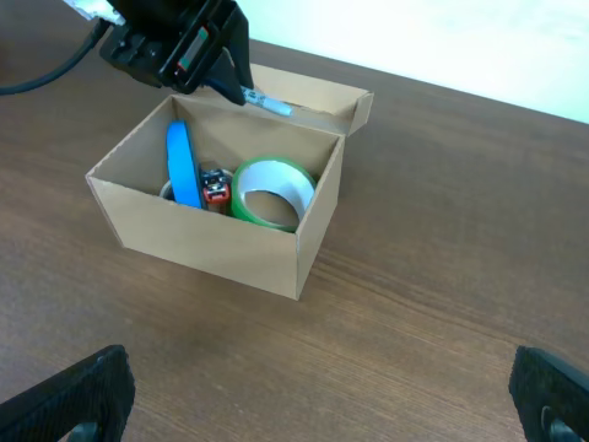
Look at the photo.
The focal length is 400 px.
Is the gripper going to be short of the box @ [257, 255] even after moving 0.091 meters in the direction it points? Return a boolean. True
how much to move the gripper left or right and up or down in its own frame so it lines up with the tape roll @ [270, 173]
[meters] Move 0.060 meters to the left and 0.058 meters down.
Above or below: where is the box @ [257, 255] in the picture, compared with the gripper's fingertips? The box @ [257, 255] appears above the gripper's fingertips in the picture.
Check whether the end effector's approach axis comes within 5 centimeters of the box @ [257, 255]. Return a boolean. False
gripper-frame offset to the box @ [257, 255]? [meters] Using the gripper's own axes, the move from the fingertips to the box @ [257, 255] is 0.059 meters to the left, 0.097 meters down and 0.223 meters forward.
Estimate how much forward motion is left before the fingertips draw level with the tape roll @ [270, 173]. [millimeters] 327 millimeters along the approach axis.
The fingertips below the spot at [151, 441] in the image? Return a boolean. False.
